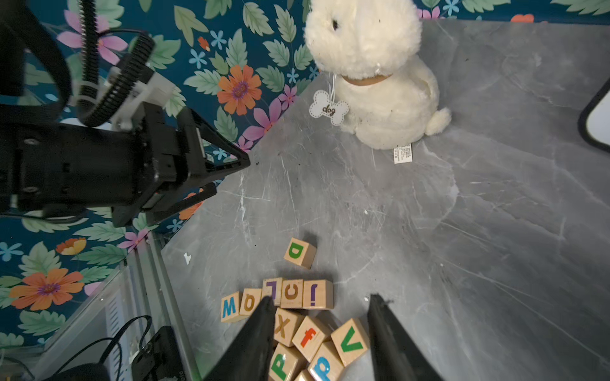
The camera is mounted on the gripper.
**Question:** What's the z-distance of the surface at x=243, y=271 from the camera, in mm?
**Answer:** The surface at x=243, y=271 sits about 336mm away.

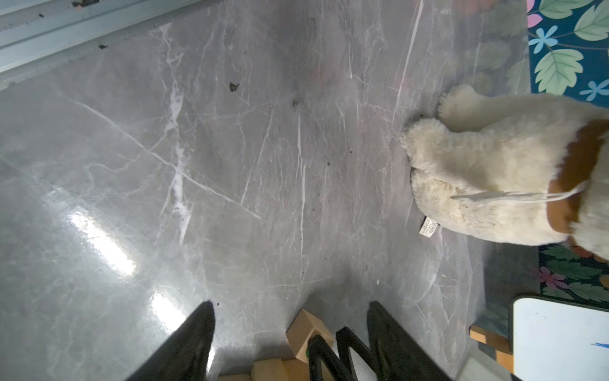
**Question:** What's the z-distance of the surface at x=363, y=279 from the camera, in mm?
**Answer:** The surface at x=363, y=279 sits about 248mm away.

